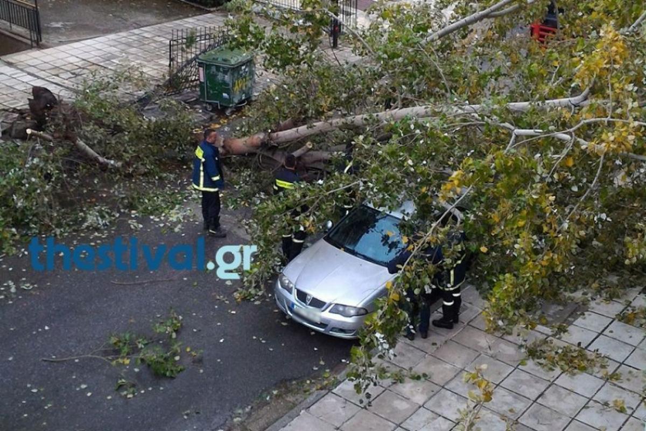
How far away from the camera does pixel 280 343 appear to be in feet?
29.1

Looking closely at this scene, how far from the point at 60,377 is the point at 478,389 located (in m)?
4.24

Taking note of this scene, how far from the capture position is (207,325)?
29.7 ft

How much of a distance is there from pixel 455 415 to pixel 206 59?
8.79 metres

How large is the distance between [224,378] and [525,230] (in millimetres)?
3596

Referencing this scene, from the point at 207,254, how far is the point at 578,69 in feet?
17.6

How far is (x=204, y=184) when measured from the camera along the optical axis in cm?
1051

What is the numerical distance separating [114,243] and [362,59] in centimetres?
418

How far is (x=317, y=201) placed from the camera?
342 inches

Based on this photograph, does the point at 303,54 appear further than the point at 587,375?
Yes

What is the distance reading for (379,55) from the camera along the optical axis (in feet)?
31.8

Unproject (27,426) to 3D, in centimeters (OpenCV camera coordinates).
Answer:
(-275, 197, 744)

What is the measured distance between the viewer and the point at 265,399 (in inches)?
316

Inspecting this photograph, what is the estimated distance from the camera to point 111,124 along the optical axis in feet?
38.3

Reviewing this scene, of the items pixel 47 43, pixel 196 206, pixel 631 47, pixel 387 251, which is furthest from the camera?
pixel 47 43

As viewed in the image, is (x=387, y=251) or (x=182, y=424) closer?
(x=182, y=424)

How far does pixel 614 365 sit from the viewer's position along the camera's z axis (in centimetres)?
866

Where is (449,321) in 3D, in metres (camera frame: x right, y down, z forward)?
(1.46, 1.21, 9.16)

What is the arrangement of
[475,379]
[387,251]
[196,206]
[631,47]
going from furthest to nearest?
1. [196,206]
2. [387,251]
3. [631,47]
4. [475,379]

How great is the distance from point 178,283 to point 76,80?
23.8 feet

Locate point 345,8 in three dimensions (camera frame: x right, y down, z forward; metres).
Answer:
(0.58, -5.32, 20.53)

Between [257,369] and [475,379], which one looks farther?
[257,369]

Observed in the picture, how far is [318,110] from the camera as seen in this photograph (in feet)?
35.4
